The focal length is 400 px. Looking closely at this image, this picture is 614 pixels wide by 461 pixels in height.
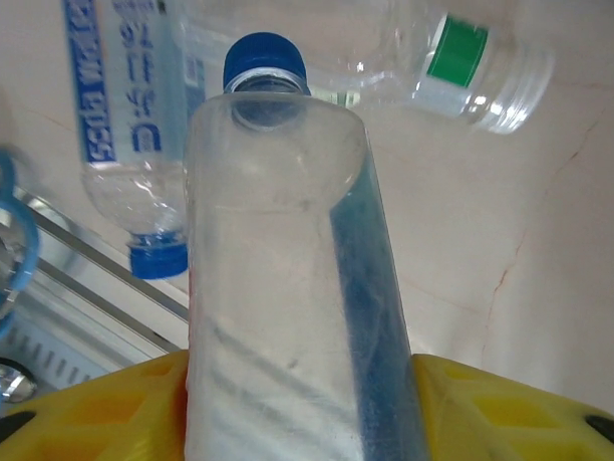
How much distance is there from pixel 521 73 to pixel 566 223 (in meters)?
0.096

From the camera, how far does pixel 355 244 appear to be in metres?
0.089

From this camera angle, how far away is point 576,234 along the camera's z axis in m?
0.214

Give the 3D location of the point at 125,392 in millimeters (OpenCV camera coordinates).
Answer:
(-33, 29, 71)

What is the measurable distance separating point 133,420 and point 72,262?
24.8 cm

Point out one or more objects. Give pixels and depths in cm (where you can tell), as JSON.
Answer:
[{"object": "green band", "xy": [456, 55]}, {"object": "blue-labelled bottle", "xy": [125, 121], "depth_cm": 18.1}, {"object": "clear plastic bottle", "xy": [285, 281]}]

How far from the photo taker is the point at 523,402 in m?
0.070

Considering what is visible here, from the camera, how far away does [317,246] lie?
0.281 ft

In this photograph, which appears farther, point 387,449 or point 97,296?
point 97,296

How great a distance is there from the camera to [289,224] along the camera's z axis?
0.086 metres

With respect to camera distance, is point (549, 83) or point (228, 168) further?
point (549, 83)

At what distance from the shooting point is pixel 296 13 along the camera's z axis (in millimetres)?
212

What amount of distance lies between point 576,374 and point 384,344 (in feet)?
0.707

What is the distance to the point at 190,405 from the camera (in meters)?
0.071

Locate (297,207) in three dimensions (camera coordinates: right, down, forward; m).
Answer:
(-0.002, -0.005, 0.088)

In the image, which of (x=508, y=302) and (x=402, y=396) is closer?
(x=402, y=396)

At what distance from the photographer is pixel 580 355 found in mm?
228

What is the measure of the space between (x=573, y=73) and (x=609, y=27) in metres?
0.024
